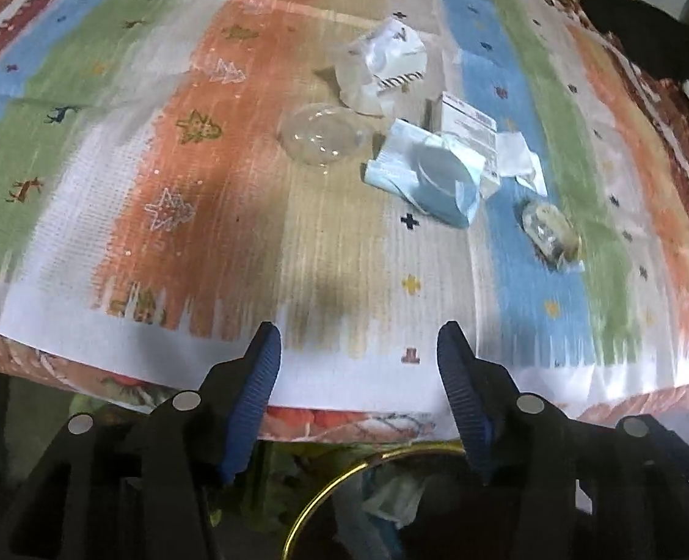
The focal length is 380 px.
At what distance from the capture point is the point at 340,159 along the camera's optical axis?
0.316 m

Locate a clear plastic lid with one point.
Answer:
(319, 134)

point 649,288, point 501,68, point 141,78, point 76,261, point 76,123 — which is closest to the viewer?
point 76,261

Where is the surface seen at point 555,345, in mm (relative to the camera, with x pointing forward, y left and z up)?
(300, -190, -64)

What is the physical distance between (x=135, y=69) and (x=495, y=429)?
411mm

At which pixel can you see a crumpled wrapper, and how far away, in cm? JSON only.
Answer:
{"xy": [551, 228], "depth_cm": 32.0}

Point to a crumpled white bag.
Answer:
[386,60]

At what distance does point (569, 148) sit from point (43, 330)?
0.608 meters

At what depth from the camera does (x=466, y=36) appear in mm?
454

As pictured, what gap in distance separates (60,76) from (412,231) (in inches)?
15.64

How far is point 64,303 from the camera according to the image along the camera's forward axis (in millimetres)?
213

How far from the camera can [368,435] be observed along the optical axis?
0.922ft

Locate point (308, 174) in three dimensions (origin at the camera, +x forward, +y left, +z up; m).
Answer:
(0.301, 0.030, 0.086)

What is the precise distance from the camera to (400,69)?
1.046 feet

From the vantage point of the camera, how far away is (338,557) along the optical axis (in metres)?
0.395

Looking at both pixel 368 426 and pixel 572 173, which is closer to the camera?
pixel 368 426

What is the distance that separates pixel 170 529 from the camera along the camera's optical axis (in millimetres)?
49

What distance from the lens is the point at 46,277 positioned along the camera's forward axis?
21.1 centimetres

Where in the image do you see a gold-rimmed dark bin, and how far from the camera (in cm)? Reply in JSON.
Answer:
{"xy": [328, 491], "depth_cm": 27.6}

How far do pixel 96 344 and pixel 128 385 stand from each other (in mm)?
36

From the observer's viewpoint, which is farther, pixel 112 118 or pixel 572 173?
pixel 572 173

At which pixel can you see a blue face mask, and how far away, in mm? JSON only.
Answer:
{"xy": [432, 173], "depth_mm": 288}
